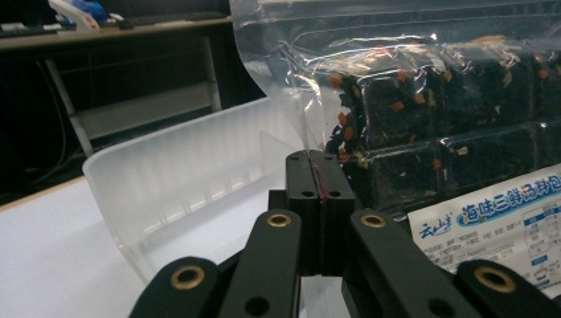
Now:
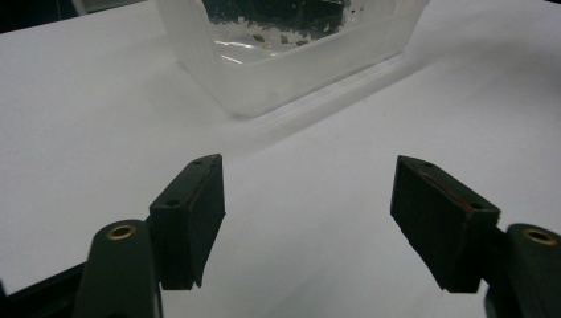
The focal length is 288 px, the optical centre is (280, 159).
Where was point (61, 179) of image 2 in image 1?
out of view
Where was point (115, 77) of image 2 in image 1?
[63, 276]
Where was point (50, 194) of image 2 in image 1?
out of view
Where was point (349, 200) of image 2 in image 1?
out of view
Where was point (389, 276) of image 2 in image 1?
out of view
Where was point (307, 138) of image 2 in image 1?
out of view
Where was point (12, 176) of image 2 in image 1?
out of view
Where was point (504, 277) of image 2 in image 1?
on the gripper
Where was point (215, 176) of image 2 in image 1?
on the gripper
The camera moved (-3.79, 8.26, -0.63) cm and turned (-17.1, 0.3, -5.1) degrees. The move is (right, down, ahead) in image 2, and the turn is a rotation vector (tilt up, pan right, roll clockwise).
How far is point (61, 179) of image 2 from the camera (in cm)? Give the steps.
Same point in image 1: out of view, so can't triangulate
Depth ≈ 18.6 cm
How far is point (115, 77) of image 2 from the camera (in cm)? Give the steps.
Same point in image 1: (63, 276)
Lens distortion: small
Without the rotation = (63, 276) rotated by (17.1, -0.3, 5.1) degrees = (69, 166)
Disparity in y = 166 − 77 = 89 px
Pixels from centre = 166 − 159 = 7 px
Depth = (focal length × move down − pixels from centre × move ahead) ÷ disparity = (288 × 8.26 − 7 × (-0.63)) ÷ 89 = (2378.88 − (-4.41)) ÷ 89 = 2383.29 ÷ 89 = 26.8 cm
